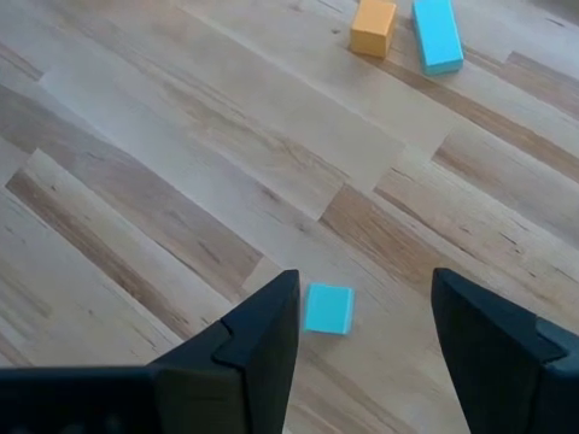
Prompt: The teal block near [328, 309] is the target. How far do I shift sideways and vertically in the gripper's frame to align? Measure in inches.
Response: Move 0.5in left and 3.6in down.

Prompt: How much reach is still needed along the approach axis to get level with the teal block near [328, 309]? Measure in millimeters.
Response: Approximately 128mm.

